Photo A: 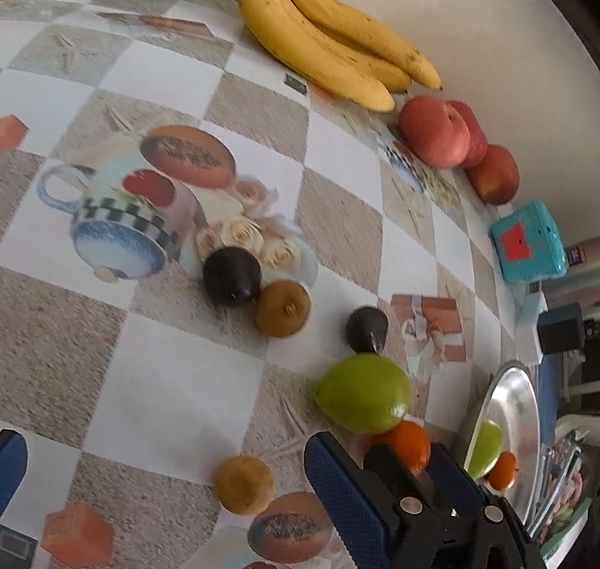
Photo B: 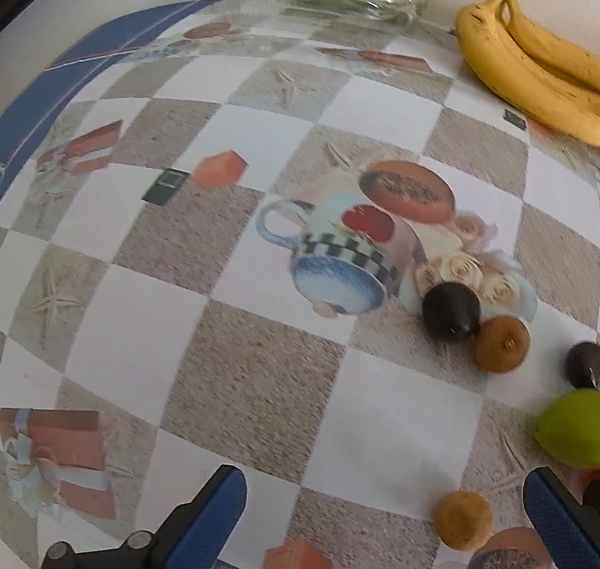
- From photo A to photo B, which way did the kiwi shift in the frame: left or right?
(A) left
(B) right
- B
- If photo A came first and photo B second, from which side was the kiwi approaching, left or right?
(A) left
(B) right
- A
